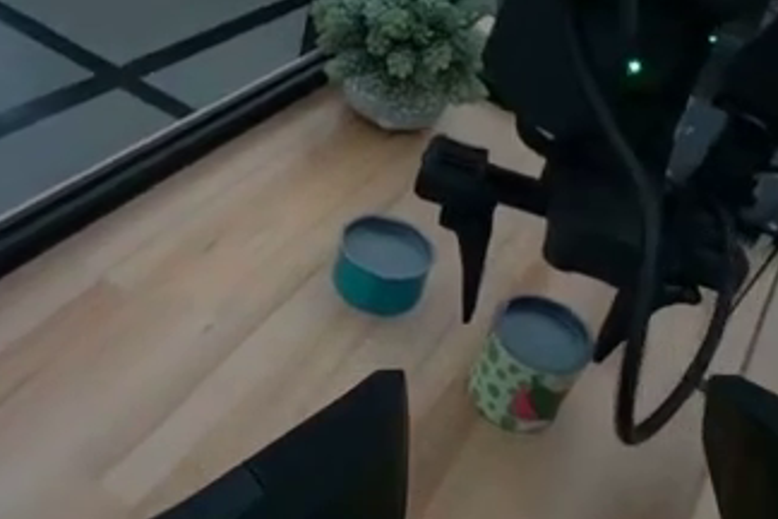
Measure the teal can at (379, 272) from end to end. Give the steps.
Physical size ≈ 6.7 cm
Opposite edges: (367, 313), (396, 218)
Size in the image = √((396 − 367)² + (313 − 218)²) = 99 px
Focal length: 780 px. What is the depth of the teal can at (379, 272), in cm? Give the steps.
Distance = focal length × physical size / size in the image = 780 × 6.7 / 99 = 52.8 cm
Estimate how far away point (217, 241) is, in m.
0.520
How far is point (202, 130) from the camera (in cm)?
58.6
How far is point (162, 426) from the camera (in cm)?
40.4
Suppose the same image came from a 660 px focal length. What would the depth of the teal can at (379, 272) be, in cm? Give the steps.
Distance = focal length × physical size / size in the image = 660 × 6.7 / 99 = 44.7 cm
